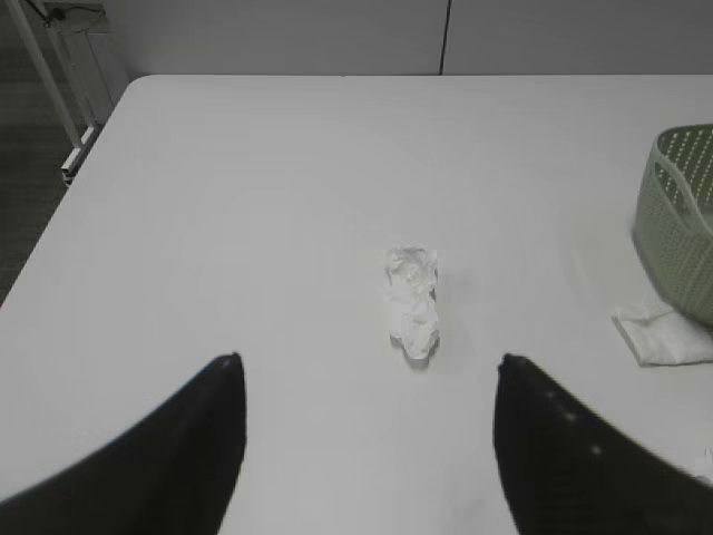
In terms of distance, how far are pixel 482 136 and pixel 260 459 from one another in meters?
0.419

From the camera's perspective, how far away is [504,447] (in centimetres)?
11.1

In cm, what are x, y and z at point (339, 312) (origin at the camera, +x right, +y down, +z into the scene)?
(-1.7, 4.9, 44.3)

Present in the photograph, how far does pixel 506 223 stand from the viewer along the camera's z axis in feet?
1.698

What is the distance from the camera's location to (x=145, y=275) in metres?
0.467

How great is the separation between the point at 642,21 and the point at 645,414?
491 millimetres

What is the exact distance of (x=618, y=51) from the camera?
68.2cm

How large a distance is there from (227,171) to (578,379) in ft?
1.253

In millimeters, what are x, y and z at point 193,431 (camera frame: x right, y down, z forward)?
(-27, 29, 88)

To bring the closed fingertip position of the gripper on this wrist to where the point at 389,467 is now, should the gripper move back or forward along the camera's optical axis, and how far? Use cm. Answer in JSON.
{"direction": "forward", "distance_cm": 23.7}

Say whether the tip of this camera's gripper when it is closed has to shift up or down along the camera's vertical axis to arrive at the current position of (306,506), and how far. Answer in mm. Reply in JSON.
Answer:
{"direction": "down", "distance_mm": 125}

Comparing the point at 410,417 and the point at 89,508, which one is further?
the point at 410,417

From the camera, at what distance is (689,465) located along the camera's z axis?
0.360 metres

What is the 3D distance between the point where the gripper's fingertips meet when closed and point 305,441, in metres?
0.269

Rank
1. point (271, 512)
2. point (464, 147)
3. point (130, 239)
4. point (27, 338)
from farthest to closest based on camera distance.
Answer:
point (464, 147), point (130, 239), point (27, 338), point (271, 512)

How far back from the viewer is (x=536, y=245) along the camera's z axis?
1.633 ft

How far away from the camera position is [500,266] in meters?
0.480

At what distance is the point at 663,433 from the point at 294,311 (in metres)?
0.279

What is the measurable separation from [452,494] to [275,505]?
0.363 ft

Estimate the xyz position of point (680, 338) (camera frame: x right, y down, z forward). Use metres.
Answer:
(0.243, 0.065, 0.418)

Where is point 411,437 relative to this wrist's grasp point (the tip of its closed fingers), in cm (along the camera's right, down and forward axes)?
(3.3, 9.3, 25.1)

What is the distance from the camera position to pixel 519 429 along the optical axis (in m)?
0.103

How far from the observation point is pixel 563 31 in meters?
0.662

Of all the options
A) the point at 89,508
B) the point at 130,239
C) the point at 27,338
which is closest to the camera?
the point at 89,508

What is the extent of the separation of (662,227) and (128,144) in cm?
52.2

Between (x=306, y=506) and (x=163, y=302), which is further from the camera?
(x=163, y=302)

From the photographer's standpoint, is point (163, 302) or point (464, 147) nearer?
point (163, 302)
